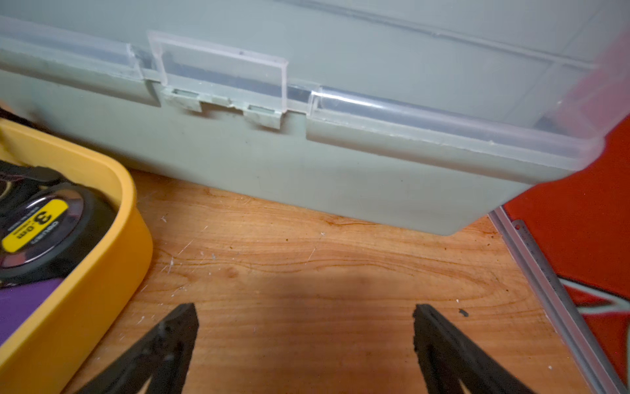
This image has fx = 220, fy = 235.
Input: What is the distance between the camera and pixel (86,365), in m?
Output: 0.13 m
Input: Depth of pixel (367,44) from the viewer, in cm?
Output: 13 cm
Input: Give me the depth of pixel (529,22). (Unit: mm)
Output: 104 mm
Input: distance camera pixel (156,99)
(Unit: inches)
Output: 5 in
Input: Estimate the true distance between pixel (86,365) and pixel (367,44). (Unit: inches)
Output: 10 in
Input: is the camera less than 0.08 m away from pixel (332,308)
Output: No
